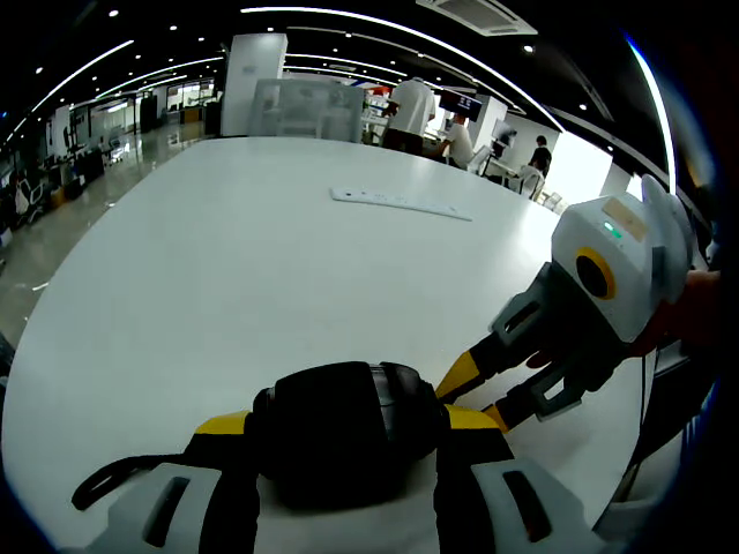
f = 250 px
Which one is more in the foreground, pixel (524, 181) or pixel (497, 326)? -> Pixel (497, 326).
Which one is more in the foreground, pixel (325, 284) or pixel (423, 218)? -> Pixel (325, 284).
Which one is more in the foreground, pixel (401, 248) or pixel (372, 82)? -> Pixel (401, 248).
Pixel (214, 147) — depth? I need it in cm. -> 54.5 cm.
